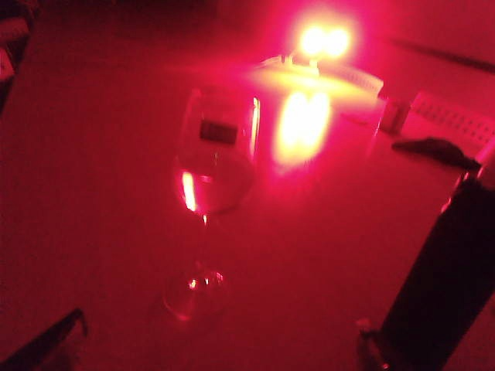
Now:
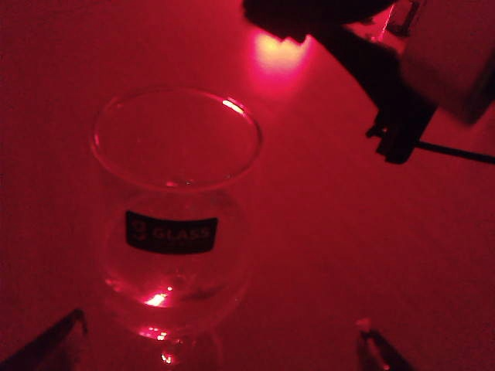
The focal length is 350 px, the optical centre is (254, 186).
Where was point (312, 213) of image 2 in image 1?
[307, 231]
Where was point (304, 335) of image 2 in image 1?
[293, 296]
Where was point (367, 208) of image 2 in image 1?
[351, 233]
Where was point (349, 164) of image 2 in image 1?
[340, 206]
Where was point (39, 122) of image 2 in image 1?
[117, 162]
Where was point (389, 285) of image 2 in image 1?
[362, 278]
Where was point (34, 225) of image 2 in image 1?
[110, 216]
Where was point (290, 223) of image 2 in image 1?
[290, 235]
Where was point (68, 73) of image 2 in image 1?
[138, 137]
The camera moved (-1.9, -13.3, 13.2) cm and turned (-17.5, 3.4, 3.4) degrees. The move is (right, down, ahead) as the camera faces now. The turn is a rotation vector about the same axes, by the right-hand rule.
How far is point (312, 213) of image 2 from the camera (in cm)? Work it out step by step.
Same point in image 1: (307, 231)
Lens distortion: small
Corrected for the turn = (307, 231) rotated by (17.5, -3.4, -3.4) degrees = (286, 121)
Shift in y = 121 - 213 = -92 px
Pixels from centre = 121 - 186 = -65 px
Depth = (focal length · move down - pixels from centre · move ahead) / shift = (350 · (-13.3) - (-65) · 13.2) / (-92) = (-4655 - (-858)) / (-92) = -3797 / (-92) = 41.3 cm
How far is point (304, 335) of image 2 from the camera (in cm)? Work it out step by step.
Same point in image 1: (293, 296)
Lens distortion: small
Corrected for the turn = (293, 296) rotated by (17.5, -3.4, -3.4) degrees = (274, 184)
Shift in y = 184 - 335 = -151 px
Pixels from centre = 184 - 186 = -2 px
Depth = (focal length · move down - pixels from centre · move ahead) / shift = (350 · (-13.3) - (-2) · 13.2) / (-151) = (-4655 - (-26.4)) / (-151) = -4628.6 / (-151) = 30.7 cm
